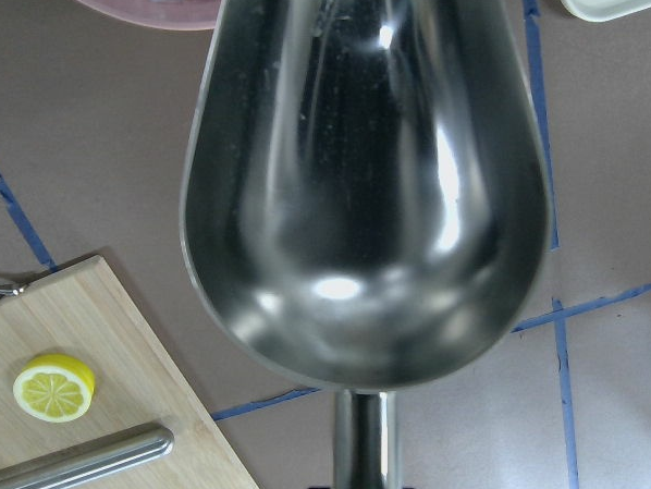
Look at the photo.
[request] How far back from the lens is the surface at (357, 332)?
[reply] 134 mm.
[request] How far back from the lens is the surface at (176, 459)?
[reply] 471 mm.
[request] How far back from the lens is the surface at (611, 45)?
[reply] 365 mm.
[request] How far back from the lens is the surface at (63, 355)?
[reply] 407 mm.
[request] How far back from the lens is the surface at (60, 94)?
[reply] 338 mm.
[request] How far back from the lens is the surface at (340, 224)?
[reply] 145 mm.
